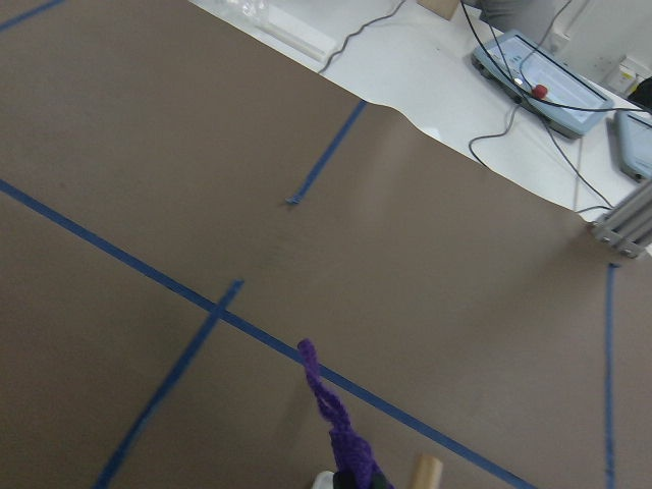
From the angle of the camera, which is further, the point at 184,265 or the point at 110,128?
the point at 110,128

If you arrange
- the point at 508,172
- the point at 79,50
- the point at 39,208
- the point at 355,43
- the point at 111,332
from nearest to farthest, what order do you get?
the point at 111,332 < the point at 39,208 < the point at 79,50 < the point at 508,172 < the point at 355,43

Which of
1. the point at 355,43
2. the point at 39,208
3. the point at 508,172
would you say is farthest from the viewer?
the point at 355,43

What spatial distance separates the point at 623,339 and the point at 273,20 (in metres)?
0.794

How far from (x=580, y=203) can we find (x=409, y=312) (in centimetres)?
55.2

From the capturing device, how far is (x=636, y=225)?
0.618 metres

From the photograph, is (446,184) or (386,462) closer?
(386,462)

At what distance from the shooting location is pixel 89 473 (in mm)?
343

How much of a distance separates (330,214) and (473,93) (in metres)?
0.599

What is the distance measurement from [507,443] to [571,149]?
0.728 m

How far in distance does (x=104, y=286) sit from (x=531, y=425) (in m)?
0.429

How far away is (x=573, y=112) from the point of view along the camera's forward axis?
996 millimetres

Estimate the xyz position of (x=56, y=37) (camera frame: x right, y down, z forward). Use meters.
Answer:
(-0.331, -0.258, 0.578)

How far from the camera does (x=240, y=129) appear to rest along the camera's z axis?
1.912 feet

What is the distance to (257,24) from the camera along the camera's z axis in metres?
0.885

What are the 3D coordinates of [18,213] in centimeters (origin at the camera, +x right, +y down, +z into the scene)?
(-28.6, -3.1, 43.9)

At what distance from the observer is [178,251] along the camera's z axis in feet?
1.527

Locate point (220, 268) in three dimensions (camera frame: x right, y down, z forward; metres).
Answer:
(-0.105, 0.021, 0.468)

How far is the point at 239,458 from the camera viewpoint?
377mm

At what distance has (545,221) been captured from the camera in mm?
656

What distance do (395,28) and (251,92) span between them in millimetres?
559

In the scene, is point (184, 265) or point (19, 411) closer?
point (19, 411)

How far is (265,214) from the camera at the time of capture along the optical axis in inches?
20.55
